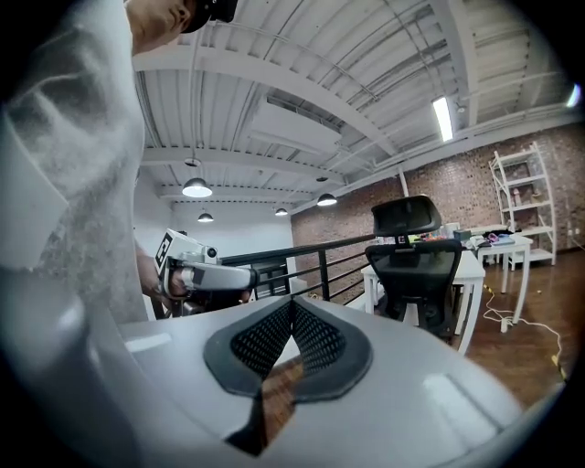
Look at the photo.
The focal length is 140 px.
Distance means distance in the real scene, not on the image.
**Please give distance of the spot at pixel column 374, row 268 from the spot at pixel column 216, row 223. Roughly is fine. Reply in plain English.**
About 5.9m apart.

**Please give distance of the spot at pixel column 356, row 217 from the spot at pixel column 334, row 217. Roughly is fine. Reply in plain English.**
About 0.9m apart.

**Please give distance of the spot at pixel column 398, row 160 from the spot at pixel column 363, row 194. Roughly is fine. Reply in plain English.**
About 1.5m apart.

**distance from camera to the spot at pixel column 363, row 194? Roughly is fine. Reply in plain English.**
Roughly 3.9m from the viewpoint.

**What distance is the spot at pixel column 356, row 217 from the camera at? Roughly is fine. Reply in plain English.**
The depth is 4.2m.

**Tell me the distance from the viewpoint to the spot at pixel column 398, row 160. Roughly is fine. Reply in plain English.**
I'd say 2.6m.

